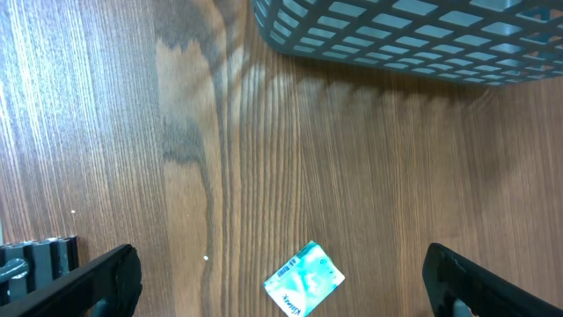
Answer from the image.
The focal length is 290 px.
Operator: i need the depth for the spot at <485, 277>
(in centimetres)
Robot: 6.9 centimetres.
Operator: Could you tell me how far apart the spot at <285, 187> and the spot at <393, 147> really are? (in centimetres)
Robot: About 15.3 centimetres apart.
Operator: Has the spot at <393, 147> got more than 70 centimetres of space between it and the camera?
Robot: no
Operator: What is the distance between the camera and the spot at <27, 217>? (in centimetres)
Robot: Around 26.4 centimetres.
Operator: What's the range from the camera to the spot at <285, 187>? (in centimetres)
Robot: The depth is 33.0 centimetres.
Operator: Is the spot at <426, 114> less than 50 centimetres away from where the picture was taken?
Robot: yes
